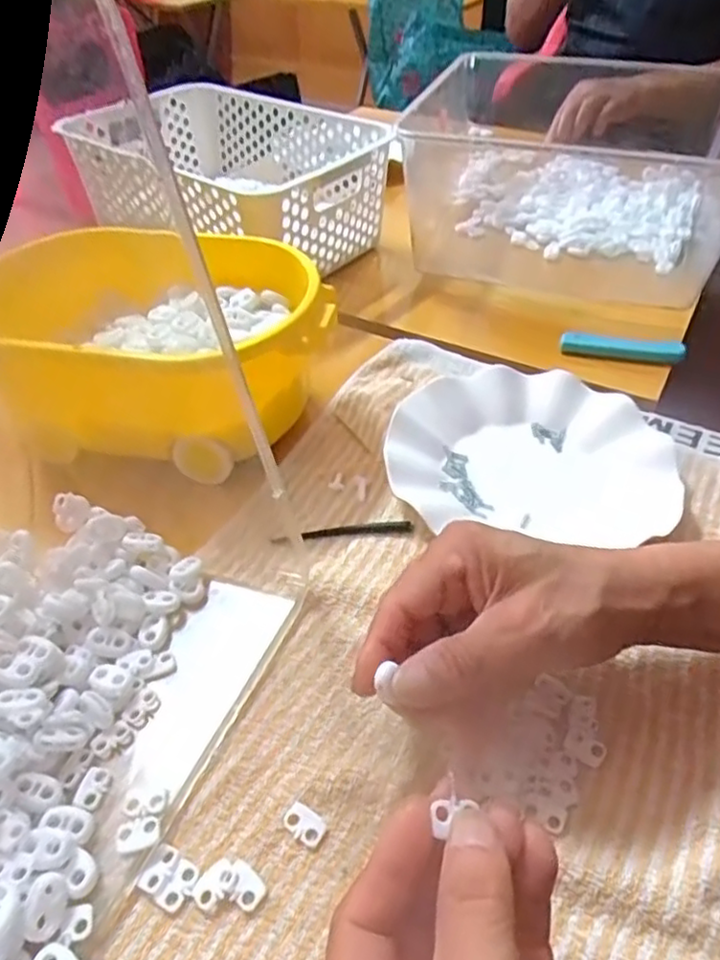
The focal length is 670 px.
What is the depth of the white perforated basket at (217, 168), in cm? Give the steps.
Endpoints: (56, 132), (383, 205)
True span ≈ 34.5 cm
Span in the image = √((383 − 56)² + (205 − 132)²) = 335 px
Distance = focal length × true span / span in the image = 670 × 34.5 / 335 = 69.0 cm
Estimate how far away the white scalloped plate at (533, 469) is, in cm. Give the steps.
Endpoints: (383, 444), (679, 469)
True span ≈ 20.5 cm
Span in the image = √((679 − 383)² + (469 − 444)²) = 297 px
Distance = focal length × true span / span in the image = 670 × 20.5 / 297 = 46.2 cm
